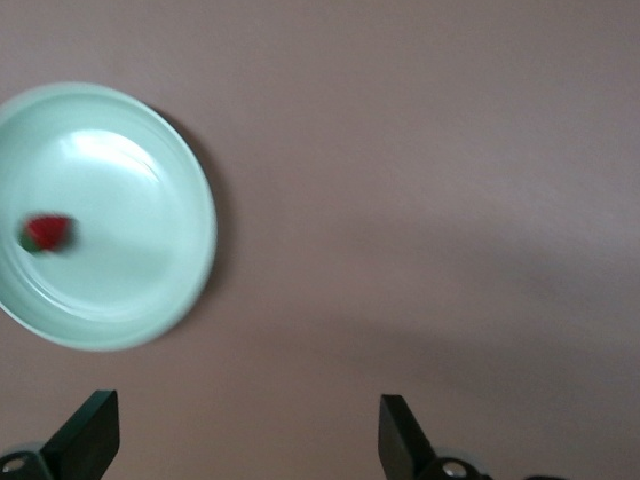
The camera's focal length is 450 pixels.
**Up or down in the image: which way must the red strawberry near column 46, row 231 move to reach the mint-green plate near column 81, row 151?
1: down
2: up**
2

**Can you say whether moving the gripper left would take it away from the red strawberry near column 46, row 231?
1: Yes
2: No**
2

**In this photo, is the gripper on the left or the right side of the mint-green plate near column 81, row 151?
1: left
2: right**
2

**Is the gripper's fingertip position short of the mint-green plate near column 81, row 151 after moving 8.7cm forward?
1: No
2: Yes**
2

